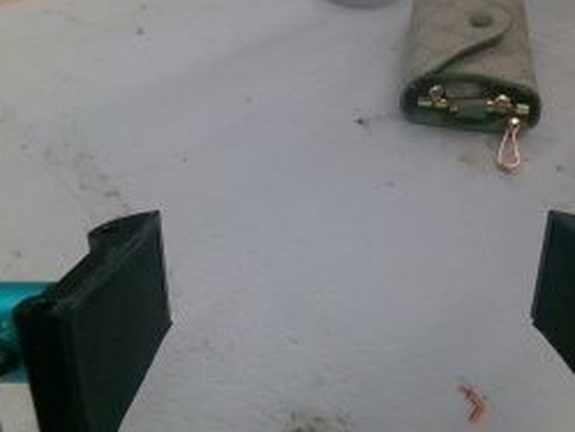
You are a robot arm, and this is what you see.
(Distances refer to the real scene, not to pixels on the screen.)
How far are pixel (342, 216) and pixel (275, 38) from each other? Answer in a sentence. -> distance from pixel (342, 216) to pixel (275, 38) is roughly 15.0 cm
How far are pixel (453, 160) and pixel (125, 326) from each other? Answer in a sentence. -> distance from pixel (453, 160) to pixel (125, 326) is roughly 17.0 cm
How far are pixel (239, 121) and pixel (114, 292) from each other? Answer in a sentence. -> distance from pixel (239, 121) to pixel (114, 292) is roughly 16.9 cm
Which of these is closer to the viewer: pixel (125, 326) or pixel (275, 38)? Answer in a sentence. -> In the comparison between pixel (125, 326) and pixel (275, 38), the closer to the camera is pixel (125, 326).
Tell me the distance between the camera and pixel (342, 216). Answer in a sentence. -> The camera depth at pixel (342, 216) is 19.4 cm.
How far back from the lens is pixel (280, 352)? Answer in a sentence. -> The distance from the camera to pixel (280, 352) comes out to 15.3 cm.
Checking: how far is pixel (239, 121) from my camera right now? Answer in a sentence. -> Judging by eye, pixel (239, 121) is 24.0 cm from the camera.
